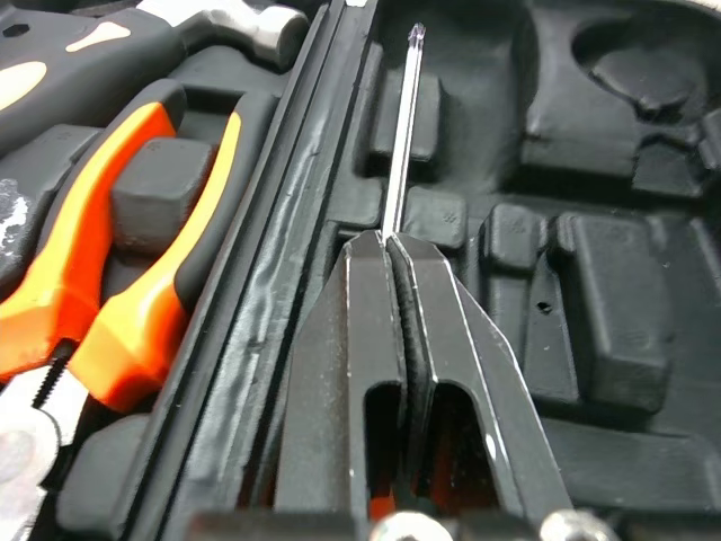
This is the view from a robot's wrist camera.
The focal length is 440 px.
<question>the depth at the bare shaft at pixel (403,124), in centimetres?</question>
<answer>13.3 cm.</answer>
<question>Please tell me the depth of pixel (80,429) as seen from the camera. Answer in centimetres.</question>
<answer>8.7 cm.</answer>
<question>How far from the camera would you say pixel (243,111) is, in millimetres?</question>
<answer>137 mm.</answer>
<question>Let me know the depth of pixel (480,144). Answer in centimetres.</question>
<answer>15.9 cm.</answer>
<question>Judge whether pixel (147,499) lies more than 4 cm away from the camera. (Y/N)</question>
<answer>Y.</answer>
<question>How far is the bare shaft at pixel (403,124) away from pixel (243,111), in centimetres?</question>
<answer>5.0 cm.</answer>
